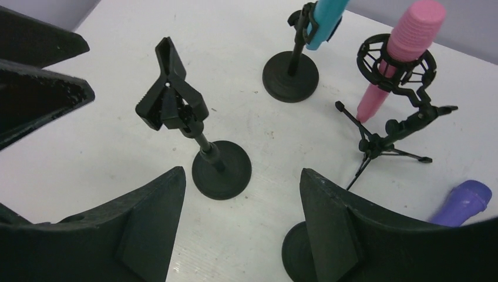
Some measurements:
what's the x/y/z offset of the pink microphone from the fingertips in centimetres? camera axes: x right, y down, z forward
(18.6, -13.7, 12.7)

